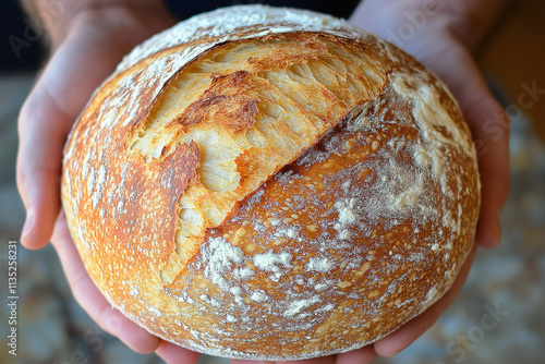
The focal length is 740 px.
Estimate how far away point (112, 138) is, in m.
0.403
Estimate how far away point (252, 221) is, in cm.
37.7
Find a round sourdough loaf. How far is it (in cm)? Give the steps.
Pixel: (271, 185)
Endpoints: (62, 179), (477, 192)
Size in pixels = sqrt((477 - 62)**2 + (192 - 179)**2) = 415 px
Physical size ~ 22.0 cm
Depth = focal length * physical size / size in pixels = 740 * 22.0 / 415 = 39.2 cm
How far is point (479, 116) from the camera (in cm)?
49.3
